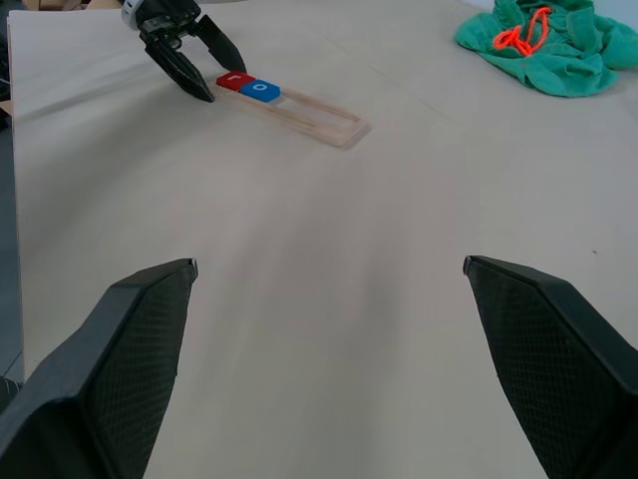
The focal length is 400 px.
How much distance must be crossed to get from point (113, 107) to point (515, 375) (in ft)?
1.405

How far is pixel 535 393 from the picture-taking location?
0.071 metres

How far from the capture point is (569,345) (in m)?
0.063

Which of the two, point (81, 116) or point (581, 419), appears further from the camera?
point (81, 116)

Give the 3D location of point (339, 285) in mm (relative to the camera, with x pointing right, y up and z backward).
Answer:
(17, -29, -245)

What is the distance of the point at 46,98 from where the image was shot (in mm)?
403

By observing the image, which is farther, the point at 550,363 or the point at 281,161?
the point at 281,161

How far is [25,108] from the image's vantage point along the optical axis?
1.269 feet

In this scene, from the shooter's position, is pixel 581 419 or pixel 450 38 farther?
pixel 450 38

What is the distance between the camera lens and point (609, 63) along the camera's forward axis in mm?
545

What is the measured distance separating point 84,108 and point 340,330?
0.347 m

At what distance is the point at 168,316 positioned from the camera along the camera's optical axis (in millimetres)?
82

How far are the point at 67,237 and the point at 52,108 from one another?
19.8cm

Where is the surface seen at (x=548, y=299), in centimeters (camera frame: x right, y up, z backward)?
(4.2, -1.1, -6.9)

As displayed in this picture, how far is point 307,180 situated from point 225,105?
5.77 inches

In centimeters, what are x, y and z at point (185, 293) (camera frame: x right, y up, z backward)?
(-3.0, -1.3, -9.5)

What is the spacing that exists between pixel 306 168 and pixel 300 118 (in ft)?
0.287

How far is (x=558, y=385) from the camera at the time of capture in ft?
0.214

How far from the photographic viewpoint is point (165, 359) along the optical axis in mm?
79

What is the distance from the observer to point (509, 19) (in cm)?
58.6

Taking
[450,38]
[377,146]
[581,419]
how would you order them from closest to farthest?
[581,419] → [377,146] → [450,38]

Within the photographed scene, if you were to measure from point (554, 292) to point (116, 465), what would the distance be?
0.079m

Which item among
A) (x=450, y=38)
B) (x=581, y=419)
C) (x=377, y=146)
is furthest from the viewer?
(x=450, y=38)
